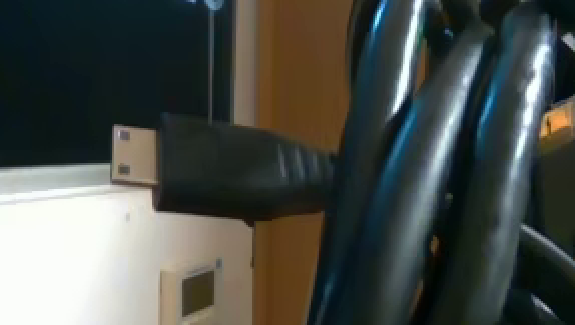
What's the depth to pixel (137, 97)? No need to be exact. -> Approximately 85 centimetres
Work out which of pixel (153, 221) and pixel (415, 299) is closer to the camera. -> Pixel (415, 299)
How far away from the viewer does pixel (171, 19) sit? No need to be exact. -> Approximately 91 centimetres
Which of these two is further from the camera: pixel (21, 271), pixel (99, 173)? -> Pixel (99, 173)
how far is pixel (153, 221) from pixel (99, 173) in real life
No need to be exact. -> Approximately 9 centimetres
